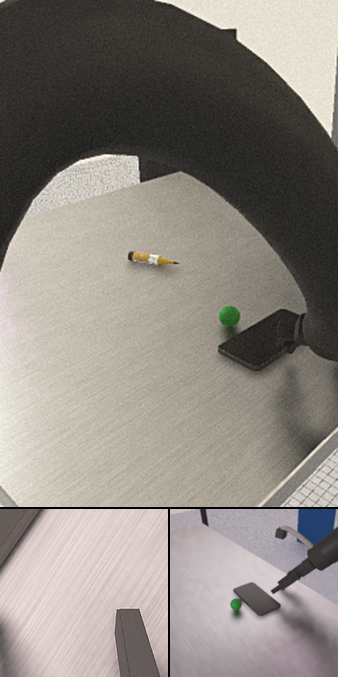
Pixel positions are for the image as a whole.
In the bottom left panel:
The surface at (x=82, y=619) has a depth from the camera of 6.1 inches.
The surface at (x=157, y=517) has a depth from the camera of 6.1 inches.
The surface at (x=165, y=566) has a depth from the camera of 6.0 inches.
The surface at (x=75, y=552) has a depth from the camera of 6.2 inches.
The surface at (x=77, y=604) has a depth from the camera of 6.1 inches.
